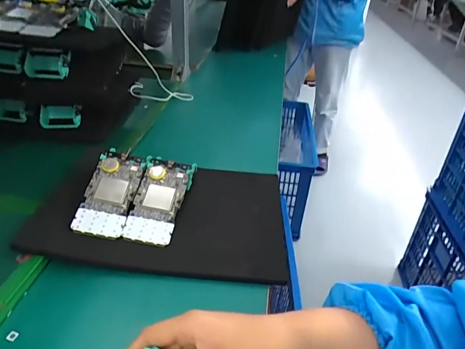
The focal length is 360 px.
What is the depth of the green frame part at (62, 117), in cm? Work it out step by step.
Opposite edges: (39, 117), (81, 117)
Real span ≈ 7.9 cm
Apparent span = 81 - 39 = 42 px
Depth = focal length * real span / apparent span = 360 * 7.9 / 42 = 67.7 cm
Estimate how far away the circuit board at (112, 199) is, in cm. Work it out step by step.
Opposite edges: (123, 153), (93, 235)
Real span ≈ 12.7 cm
Apparent span = sqrt((123 - 93)^2 + (235 - 153)^2) = 87 px
Depth = focal length * real span / apparent span = 360 * 12.7 / 87 = 52.6 cm
